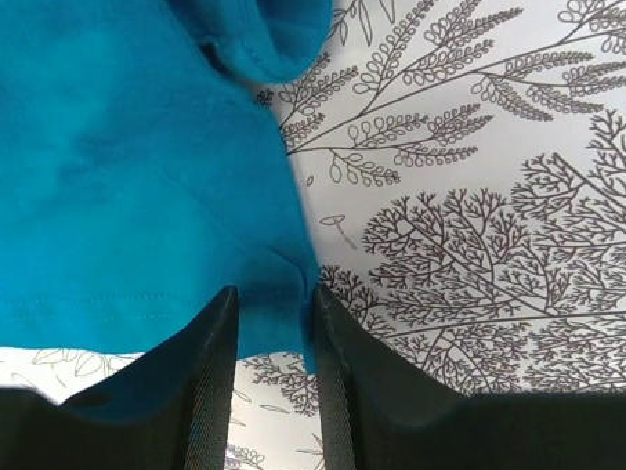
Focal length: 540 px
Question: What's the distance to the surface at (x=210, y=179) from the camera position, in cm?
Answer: 13.1 cm

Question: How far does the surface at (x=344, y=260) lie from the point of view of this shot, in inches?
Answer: 5.7 in

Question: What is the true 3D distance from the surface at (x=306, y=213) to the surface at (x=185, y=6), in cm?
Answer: 6.7 cm

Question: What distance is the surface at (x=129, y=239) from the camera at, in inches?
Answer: 5.8 in

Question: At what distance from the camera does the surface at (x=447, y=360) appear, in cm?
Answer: 15.4 cm

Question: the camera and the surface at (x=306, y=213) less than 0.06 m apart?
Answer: no

